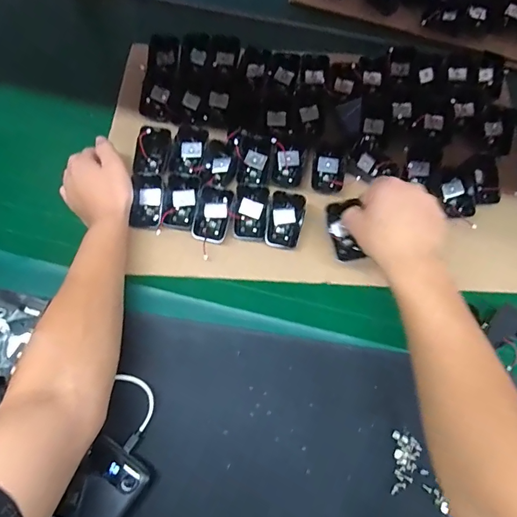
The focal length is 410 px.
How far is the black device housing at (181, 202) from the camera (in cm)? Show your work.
Edge pixels: (184, 176), (174, 228)
True size ≈ 6.9 cm
Size in the image = √((184 - 174)² + (228 - 176)²) = 53 px
Distance = focal length × true size / size in the image = 410 × 6.9 / 53 = 53.4 cm
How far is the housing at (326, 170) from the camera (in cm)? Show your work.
Edge pixels: (328, 151), (328, 194)
True size ≈ 5.9 cm
Size in the image = 194 - 151 = 43 px
Distance = focal length × true size / size in the image = 410 × 5.9 / 43 = 56.3 cm
